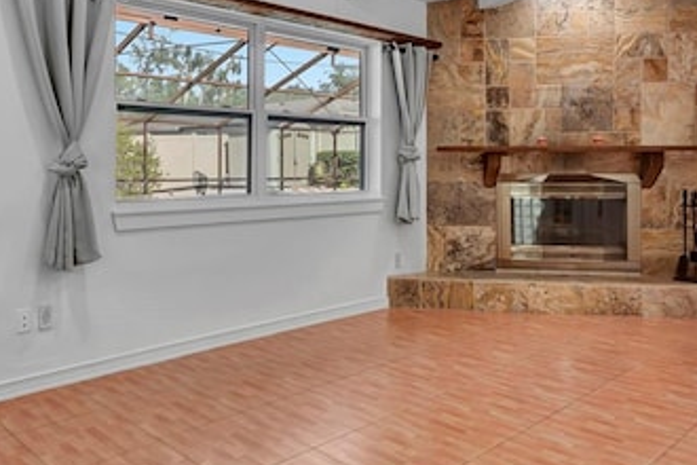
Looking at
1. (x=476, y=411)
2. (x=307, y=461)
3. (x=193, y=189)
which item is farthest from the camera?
(x=193, y=189)

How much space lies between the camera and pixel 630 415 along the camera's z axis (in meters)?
3.34

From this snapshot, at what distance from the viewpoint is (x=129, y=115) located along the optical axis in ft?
11.3

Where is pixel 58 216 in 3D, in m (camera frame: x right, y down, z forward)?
(-1.48, -0.07, 2.91)

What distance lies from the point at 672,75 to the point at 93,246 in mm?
4986

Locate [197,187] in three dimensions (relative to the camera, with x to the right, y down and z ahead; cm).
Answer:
(-100, -30, 393)

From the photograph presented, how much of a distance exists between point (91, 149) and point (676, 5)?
5000mm

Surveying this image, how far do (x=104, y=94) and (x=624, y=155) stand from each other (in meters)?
4.45

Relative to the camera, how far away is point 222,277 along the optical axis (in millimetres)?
3967

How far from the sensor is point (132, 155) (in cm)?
350

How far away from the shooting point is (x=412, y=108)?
5253mm

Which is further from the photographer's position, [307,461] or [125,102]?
[125,102]

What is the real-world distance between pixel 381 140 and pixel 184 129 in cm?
186

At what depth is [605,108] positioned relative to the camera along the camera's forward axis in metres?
5.73

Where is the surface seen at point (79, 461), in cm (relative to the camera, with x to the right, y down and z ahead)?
(-109, 92, 241)

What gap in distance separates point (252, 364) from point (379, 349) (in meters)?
0.88

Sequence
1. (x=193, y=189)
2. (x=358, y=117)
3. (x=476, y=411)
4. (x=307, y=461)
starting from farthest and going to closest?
1. (x=358, y=117)
2. (x=193, y=189)
3. (x=476, y=411)
4. (x=307, y=461)

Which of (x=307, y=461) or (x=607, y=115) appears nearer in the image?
(x=307, y=461)

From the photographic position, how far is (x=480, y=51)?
5652 mm

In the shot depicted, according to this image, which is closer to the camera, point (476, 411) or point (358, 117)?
point (476, 411)

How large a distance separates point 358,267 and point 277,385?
179 cm

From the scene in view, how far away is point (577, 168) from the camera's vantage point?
5740 mm

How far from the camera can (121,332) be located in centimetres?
341
